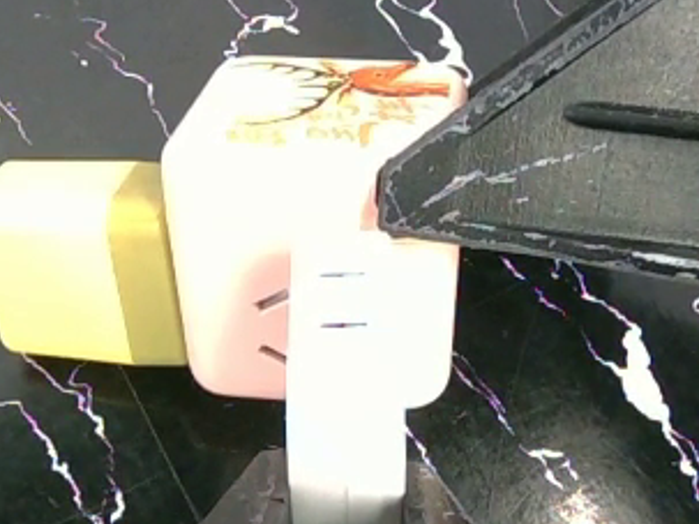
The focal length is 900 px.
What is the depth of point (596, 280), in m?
0.260
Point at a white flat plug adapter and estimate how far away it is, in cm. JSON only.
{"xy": [349, 469], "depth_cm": 12.7}
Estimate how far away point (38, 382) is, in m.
0.219
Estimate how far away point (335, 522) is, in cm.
13.0
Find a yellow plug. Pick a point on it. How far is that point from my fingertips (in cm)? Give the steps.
Where the fingertips would meet: pixel (351, 490), depth ≈ 14.9 cm
Yellow plug: pixel (72, 262), depth ≈ 17.8 cm
Forward = object depth - fingertip depth = 17.8 - 14.9 = 2.9 cm
Right of the fingertips ≈ -5.6 cm
Down from the fingertips ≈ -4.1 cm
Total distance = √(forward² + right² + down²) = √(2.9² + (-5.6)² + (-4.1)²) = 7.5 cm
